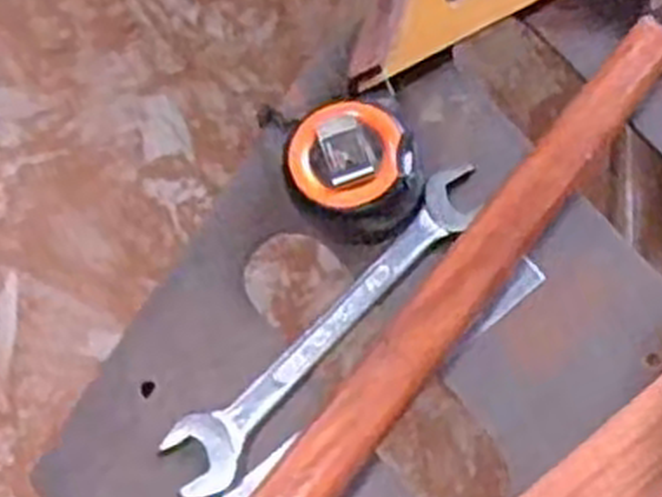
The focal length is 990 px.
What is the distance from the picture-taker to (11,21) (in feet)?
5.055

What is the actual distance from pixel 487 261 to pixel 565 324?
0.048m

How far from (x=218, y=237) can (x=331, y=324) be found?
70mm

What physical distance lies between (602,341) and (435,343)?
0.075 metres

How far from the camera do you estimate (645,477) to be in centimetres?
37.8

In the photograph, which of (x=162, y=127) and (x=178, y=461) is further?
(x=162, y=127)

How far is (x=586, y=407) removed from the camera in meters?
0.419

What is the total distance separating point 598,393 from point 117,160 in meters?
1.109

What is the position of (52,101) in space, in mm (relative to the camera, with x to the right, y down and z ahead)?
(-373, -202, 1494)

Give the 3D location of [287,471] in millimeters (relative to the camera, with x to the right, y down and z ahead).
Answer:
(-16, 91, 409)

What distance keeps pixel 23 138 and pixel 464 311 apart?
46.13 inches

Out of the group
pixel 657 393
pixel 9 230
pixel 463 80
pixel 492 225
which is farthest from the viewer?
pixel 9 230

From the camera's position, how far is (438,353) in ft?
1.383

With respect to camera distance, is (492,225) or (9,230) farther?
(9,230)

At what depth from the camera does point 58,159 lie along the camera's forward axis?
1461 millimetres

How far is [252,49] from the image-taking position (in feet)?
4.753

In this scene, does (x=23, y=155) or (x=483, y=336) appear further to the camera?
(x=23, y=155)

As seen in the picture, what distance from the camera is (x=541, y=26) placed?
48.1 cm

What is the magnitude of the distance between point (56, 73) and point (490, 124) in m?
1.144

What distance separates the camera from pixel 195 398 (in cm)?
45.9

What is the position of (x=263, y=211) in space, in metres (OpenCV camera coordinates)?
(-0.029, -0.017, 0.477)

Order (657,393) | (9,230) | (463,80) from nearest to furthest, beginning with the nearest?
(657,393) < (463,80) < (9,230)

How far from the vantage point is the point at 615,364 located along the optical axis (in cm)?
42.0
